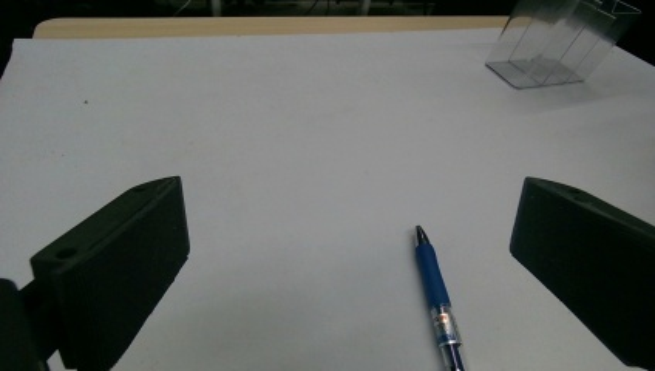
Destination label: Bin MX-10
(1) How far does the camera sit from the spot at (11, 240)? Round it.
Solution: 18 cm
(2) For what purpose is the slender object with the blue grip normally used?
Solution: Writing
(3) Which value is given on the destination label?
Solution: MX-10
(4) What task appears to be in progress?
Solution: The gripper appears to be about to pick up the pen.
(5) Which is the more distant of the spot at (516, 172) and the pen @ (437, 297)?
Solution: the spot at (516, 172)
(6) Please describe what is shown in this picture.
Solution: Two dark gripper fingers are positioned over a white tabletop on which a blue pen lies, with a clear plastic container standing near the far right corner.
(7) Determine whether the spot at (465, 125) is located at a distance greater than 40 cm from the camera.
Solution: no
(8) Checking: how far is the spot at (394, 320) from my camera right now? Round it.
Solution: 18 cm
